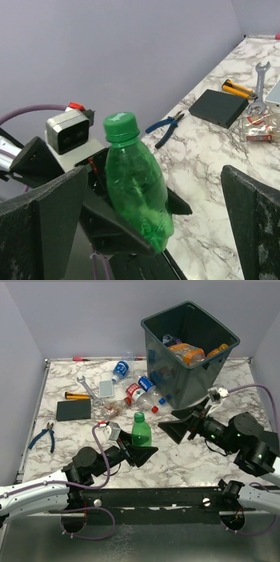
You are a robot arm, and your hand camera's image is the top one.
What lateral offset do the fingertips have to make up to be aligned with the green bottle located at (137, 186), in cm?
About 1.7 cm to the left.
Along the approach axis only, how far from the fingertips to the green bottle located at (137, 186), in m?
Approximately 0.022 m.
